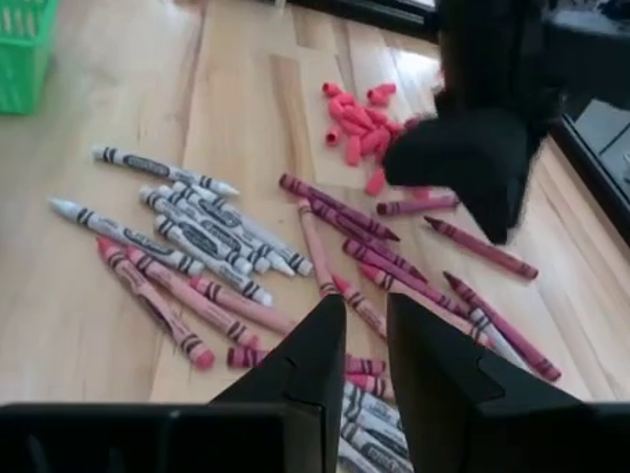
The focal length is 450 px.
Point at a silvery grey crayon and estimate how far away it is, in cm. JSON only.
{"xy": [79, 215], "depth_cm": 23.8}
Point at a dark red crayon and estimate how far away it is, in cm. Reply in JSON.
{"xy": [294, 186], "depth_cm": 30.8}
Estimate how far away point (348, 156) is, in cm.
35.3
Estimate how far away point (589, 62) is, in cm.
22.2
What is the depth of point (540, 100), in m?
0.239
